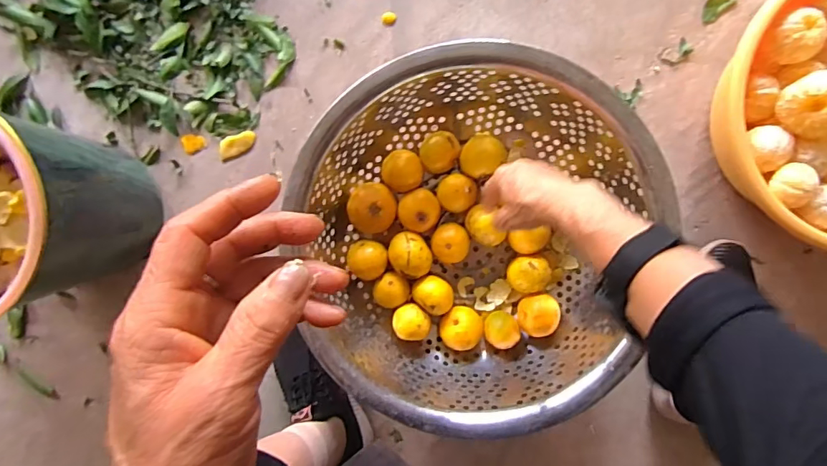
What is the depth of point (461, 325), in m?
0.610
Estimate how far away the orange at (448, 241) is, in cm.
62.1
